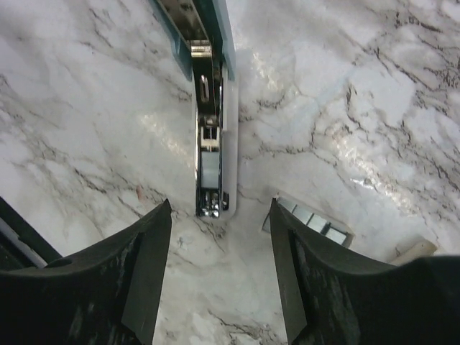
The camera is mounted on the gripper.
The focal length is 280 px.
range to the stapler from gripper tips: 3.5 inches
